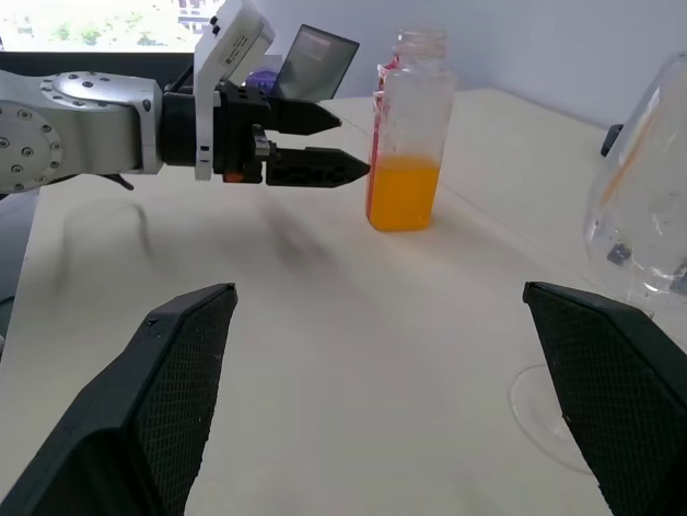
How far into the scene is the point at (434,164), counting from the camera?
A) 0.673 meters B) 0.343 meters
B
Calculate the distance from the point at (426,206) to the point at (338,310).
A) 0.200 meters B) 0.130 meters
B
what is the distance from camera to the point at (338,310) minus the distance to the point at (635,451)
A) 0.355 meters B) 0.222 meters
B
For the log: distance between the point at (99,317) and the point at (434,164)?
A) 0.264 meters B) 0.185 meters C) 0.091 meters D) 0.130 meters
A
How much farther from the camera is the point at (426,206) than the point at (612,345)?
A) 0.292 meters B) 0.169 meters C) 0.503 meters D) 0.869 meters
A
